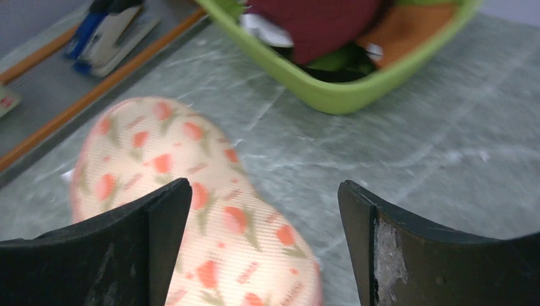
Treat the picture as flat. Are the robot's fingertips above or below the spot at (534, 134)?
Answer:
The robot's fingertips appear below the spot at (534, 134) in the picture.
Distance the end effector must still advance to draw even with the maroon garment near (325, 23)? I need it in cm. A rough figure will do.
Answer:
I'd say 27 centimeters.
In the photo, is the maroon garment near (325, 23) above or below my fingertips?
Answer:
The maroon garment near (325, 23) appears above the fingertips in the photo.
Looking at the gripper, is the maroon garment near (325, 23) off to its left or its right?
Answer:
Going by the photo, right.
